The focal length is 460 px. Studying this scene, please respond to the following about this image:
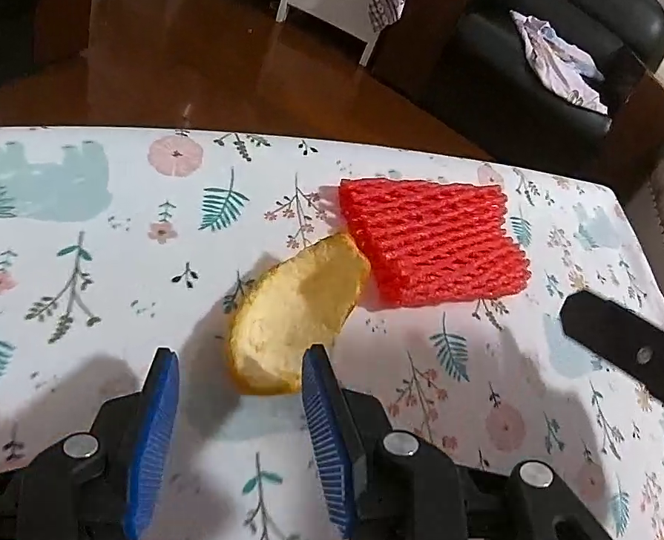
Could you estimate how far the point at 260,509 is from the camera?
12.7cm

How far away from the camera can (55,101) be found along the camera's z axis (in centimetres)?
87.8

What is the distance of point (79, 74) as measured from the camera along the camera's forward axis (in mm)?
967

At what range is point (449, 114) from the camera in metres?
1.369

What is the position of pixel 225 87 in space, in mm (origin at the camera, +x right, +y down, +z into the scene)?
(-274, -492, 1140)

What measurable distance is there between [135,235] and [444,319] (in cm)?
13.6

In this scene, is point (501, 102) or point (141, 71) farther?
point (501, 102)

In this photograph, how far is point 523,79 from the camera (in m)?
1.147

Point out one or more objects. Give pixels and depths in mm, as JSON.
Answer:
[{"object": "floral counter", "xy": [24, 262], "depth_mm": 138}, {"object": "yellow fruit peel", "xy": [295, 314], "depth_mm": 159}]

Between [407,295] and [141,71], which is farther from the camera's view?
[141,71]

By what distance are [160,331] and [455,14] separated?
1339 millimetres

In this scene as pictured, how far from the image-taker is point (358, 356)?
0.569 feet

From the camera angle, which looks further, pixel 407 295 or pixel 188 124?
pixel 188 124

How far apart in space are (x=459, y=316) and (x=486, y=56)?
122.2 cm

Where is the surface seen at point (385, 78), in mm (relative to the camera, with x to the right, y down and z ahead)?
(196, -627, 1425)

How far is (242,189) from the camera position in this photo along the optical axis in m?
0.195

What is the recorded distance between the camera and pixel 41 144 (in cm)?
15.8

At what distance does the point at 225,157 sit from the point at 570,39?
1.679 meters
